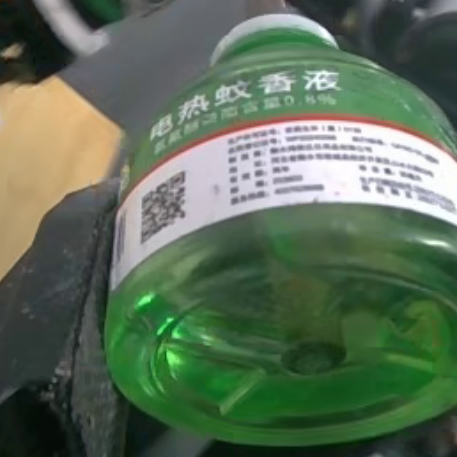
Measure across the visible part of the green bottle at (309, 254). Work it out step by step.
Physical size: about 5.8 cm
Edges: (309, 20), (309, 443)
Size in pixels = 443 - 20 = 423 px
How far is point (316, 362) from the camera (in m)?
0.073
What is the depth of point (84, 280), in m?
0.068
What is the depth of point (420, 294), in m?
0.065
